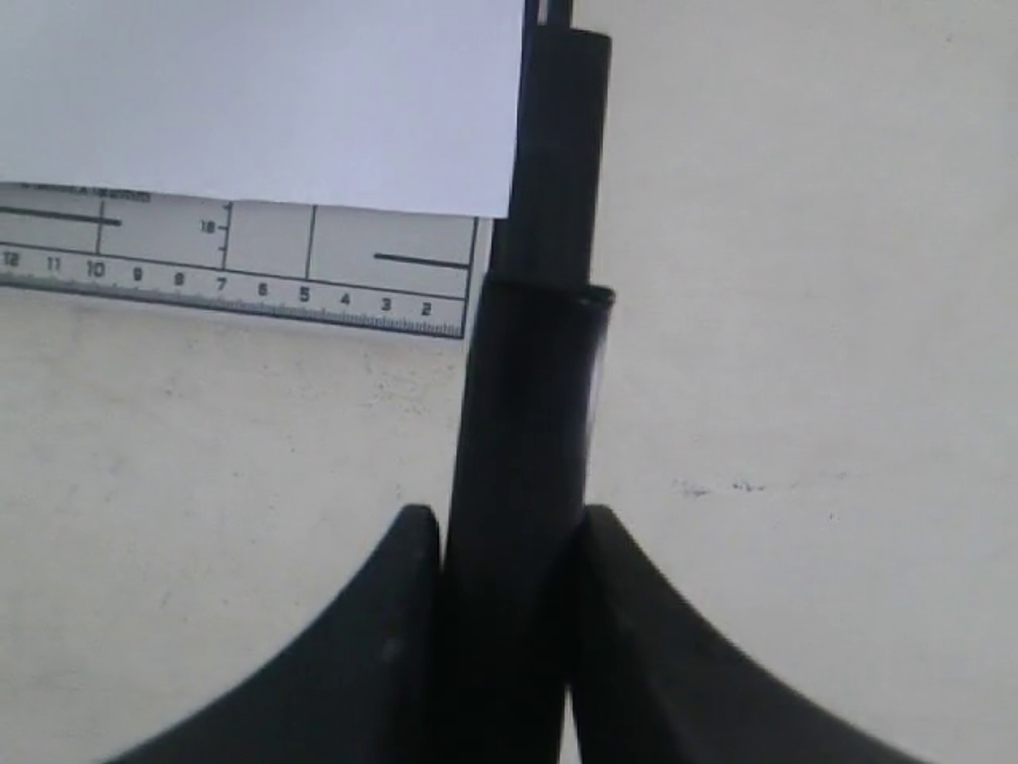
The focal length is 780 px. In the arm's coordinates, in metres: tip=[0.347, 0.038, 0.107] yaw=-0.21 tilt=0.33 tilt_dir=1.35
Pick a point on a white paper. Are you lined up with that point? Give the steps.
White paper: pixel (376, 104)
Going straight down, the gripper lands at: (503, 557)
Gap right in the image ≈ -0.031 m
Gap up in the image ≈ 0.089 m
Image right, in the arm's axes = (cos(yaw), sin(yaw)) = (cos(-0.21), sin(-0.21)) = (0.978, -0.208)
Image up, in the arm's axes = (-sin(yaw), cos(yaw)) = (0.208, 0.978)
Move = gap right × image right + gap up × image up = -0.031 × (0.978, -0.208) + 0.089 × (0.208, 0.978) = (-0.012, 0.093) m
New position = tip + move = (0.347, 0.038) + (-0.012, 0.093) = (0.335, 0.131) m
Distance to move = √((-0.012)² + 0.093²) = 0.094 m
Lined up (within 0.02 m)? 0.094 ≥ 0.02, so no
